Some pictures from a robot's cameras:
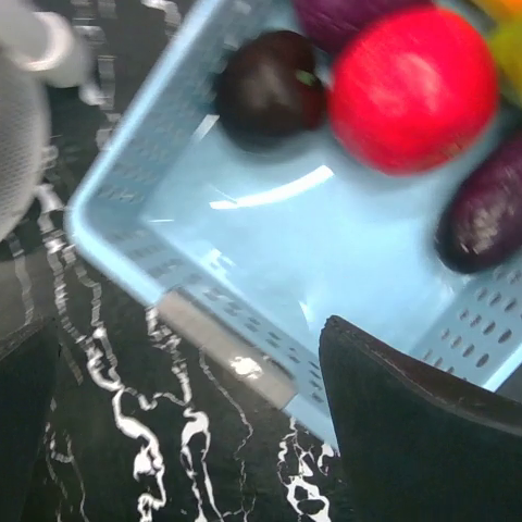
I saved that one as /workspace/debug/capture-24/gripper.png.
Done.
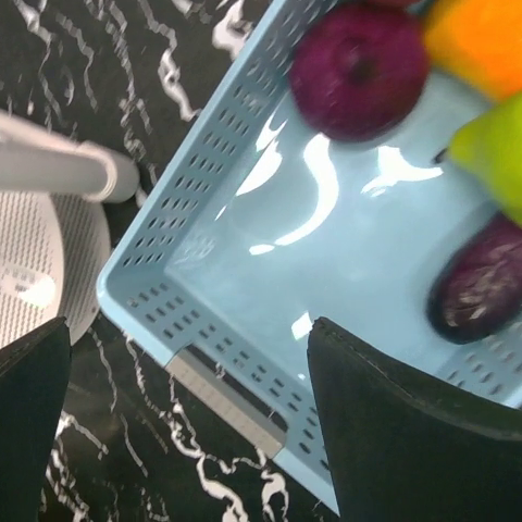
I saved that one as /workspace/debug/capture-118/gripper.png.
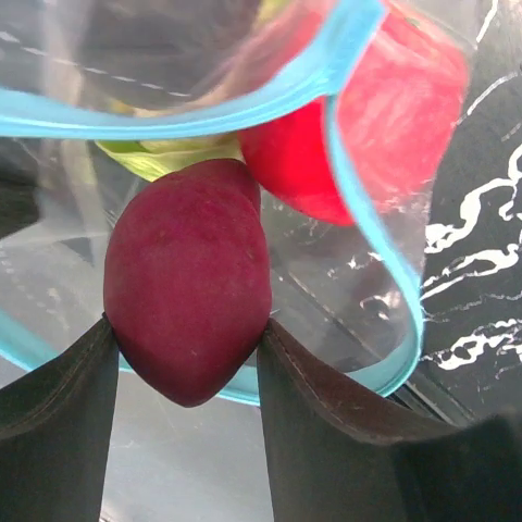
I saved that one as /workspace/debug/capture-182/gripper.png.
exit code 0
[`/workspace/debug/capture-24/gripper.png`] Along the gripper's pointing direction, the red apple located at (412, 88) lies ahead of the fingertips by 11.5 cm.
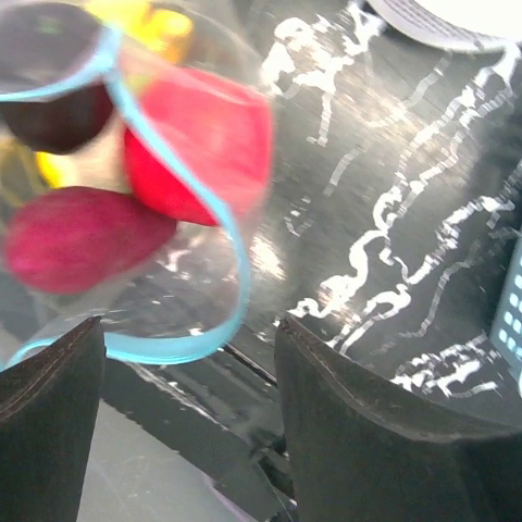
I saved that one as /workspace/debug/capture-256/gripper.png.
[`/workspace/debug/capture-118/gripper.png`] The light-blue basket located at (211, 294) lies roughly 19.9 cm from the fingertips.
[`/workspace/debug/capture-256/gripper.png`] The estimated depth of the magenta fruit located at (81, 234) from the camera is 18.9 cm.
